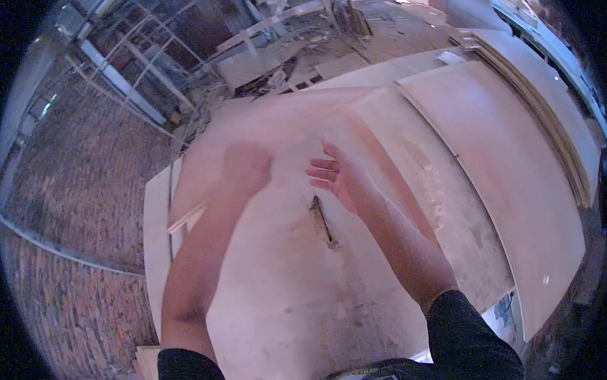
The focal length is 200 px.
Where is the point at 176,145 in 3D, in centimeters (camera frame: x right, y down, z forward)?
(-167.7, -58.9, 225.9)

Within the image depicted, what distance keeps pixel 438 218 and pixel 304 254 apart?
448mm

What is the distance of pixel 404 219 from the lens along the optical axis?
308 mm

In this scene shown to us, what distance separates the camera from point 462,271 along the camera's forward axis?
1.449 ft

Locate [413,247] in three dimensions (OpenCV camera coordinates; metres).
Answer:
(0.186, 0.096, 0.297)

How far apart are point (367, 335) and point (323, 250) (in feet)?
1.01

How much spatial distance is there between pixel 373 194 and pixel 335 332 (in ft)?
1.50

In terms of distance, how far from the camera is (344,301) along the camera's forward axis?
0.53m

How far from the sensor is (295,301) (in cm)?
56.6

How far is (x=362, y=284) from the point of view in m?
0.53

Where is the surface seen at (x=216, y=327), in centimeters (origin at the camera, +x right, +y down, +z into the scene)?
(-33.3, 52.4, 59.2)

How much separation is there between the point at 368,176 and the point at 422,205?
369 millimetres

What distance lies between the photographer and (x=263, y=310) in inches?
22.95

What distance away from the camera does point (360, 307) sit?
0.51 metres

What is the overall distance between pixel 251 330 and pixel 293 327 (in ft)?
0.51

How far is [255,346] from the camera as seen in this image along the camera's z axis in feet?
1.73

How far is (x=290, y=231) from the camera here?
0.66 metres
